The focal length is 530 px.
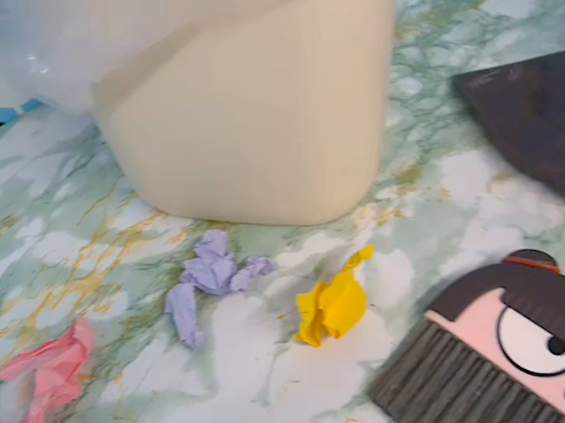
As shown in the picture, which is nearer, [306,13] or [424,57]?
[306,13]

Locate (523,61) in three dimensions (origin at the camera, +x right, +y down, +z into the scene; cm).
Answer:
(19.2, -11.2, 43.3)

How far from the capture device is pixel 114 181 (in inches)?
15.87

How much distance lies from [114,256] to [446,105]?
0.876 ft

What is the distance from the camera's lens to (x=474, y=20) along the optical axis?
47.8cm

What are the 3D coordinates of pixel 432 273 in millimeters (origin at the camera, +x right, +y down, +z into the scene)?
(90, 35, 321)

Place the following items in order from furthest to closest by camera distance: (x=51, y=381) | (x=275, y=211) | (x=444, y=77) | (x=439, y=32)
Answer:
(x=439, y=32), (x=444, y=77), (x=275, y=211), (x=51, y=381)

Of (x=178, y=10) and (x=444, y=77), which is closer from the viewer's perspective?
(x=178, y=10)

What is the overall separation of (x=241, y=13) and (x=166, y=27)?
33 mm

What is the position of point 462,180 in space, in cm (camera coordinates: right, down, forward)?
(12.2, -1.9, 36.5)

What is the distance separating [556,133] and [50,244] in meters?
0.363

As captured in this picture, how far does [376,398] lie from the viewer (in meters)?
0.273

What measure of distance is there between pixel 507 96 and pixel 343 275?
0.698 ft

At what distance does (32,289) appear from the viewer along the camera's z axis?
349 millimetres

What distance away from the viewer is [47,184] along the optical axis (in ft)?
1.352

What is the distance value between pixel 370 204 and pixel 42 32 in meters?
0.226

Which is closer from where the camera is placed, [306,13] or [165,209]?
[306,13]

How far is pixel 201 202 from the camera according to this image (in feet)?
1.118

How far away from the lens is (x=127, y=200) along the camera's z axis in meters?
0.390

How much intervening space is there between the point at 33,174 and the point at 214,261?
19.1 cm

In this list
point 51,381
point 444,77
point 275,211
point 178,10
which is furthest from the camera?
point 444,77

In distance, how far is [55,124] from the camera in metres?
0.456

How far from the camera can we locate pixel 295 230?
1.155ft
